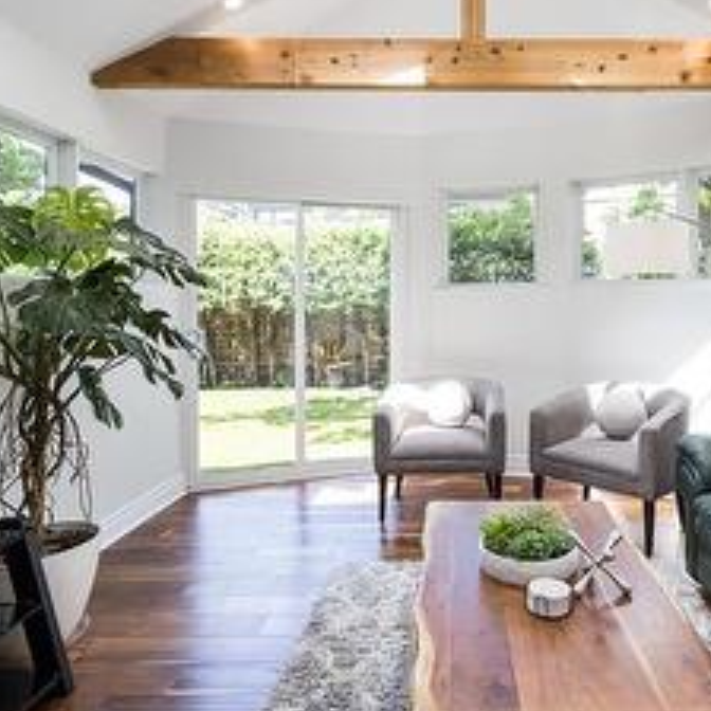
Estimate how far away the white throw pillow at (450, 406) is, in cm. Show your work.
Endpoints: (423, 403), (471, 403)
Actual span ≈ 30.5 cm
Span in pixels = 471 − 423 = 48 px
Focal length ≈ 700 px
Distance from the camera = focal length × actual span ÷ span in pixels = 700 × 30.5 ÷ 48 = 444.8 cm
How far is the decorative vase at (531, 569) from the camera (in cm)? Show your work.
Endpoints: (479, 566), (584, 565)
Actual span ≈ 29.9 cm
Span in pixels = √((584 − 479)² + (566 − 565)²) = 105 px
Distance from the camera = focal length × actual span ÷ span in pixels = 700 × 29.9 ÷ 105 = 199.3 cm
